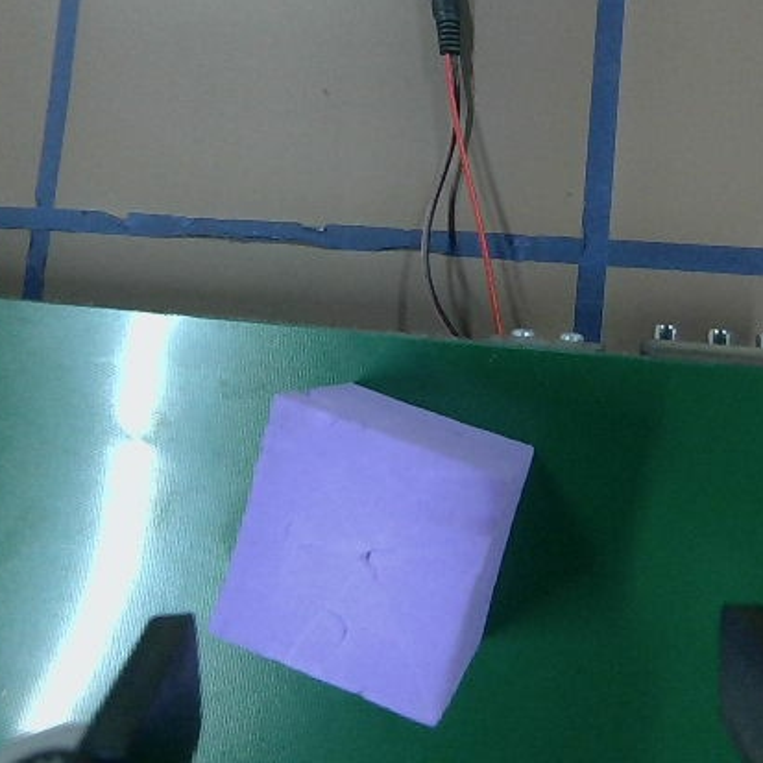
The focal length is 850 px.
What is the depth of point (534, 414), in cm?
25.2
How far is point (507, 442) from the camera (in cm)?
24.6
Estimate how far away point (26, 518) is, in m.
0.29
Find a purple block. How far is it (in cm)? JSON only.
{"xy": [372, 571], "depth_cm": 20.0}
